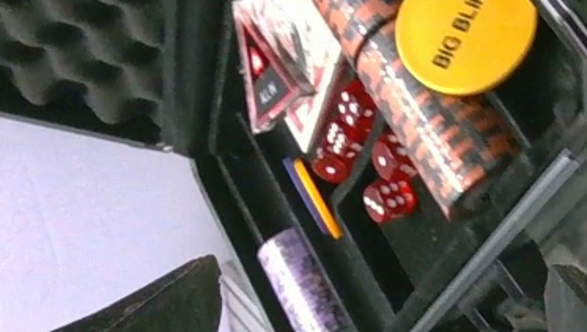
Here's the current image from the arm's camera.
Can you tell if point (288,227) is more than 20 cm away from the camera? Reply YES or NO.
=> YES
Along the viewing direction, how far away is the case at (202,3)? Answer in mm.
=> around 373 mm
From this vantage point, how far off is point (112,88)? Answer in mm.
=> around 473 mm
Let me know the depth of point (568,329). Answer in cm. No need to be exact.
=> around 12 cm
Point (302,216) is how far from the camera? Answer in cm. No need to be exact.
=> around 41 cm
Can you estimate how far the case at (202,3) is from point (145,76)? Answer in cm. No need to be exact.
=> around 10 cm
